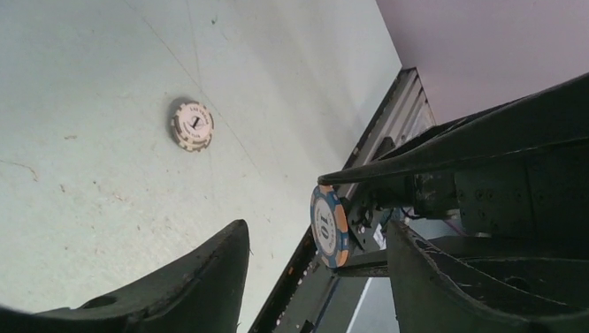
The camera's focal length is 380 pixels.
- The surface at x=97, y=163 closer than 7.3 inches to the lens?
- no
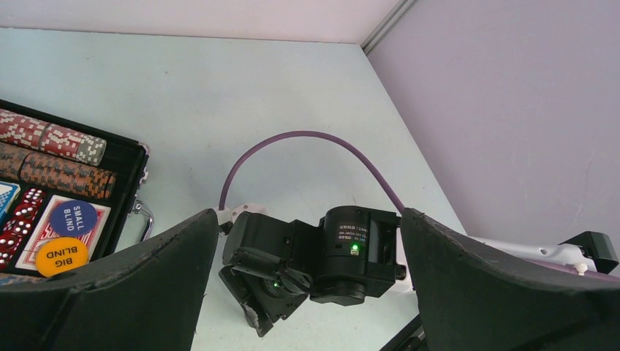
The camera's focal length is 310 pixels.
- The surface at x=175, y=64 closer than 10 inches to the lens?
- no
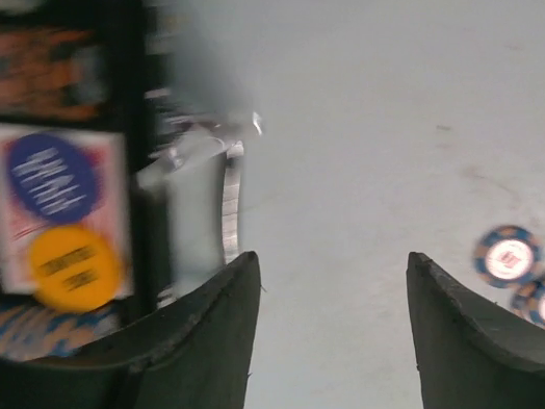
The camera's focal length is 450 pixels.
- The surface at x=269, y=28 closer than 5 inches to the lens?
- no
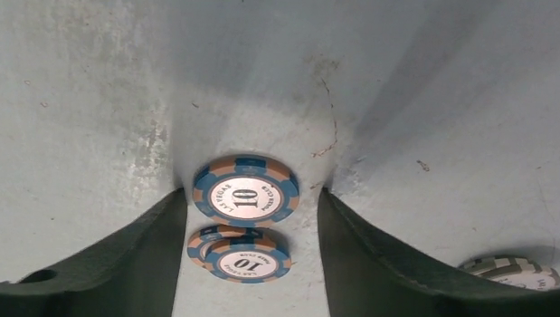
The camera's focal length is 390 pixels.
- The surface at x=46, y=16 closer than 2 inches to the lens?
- no
